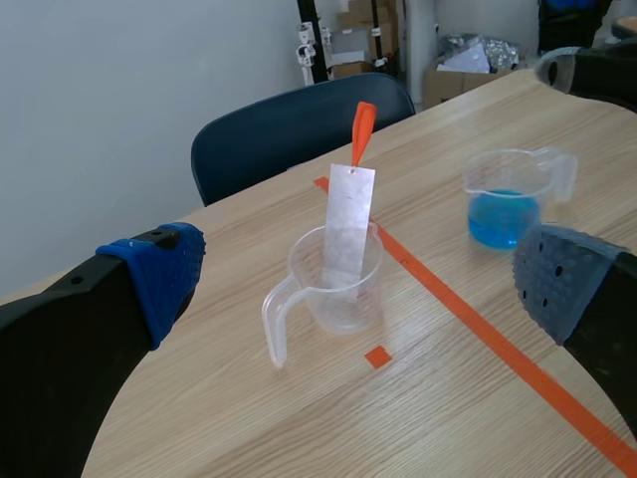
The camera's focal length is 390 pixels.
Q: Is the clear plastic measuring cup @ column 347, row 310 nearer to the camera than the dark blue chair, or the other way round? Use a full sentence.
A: Out of the dark blue chair and the clear plastic measuring cup @ column 347, row 310, closest to the camera is the clear plastic measuring cup.
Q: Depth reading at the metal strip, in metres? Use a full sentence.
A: From the lens, the metal strip is about 0.385 meters away.
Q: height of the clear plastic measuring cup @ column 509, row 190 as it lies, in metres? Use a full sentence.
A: The clear plastic measuring cup @ column 509, row 190 stands 0.085 meters high.
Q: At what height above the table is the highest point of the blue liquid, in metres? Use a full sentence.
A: Measured up from the table, the highest point of the blue liquid is at 0.073 meters.
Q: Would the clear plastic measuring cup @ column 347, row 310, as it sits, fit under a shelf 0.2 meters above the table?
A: yes
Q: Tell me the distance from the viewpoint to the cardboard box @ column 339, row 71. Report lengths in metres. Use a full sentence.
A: The z-distance from the camera to the cardboard box @ column 339, row 71 is 2.268 meters.
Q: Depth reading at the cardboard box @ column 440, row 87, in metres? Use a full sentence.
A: The cardboard box @ column 440, row 87 is at a depth of 2.184 meters.
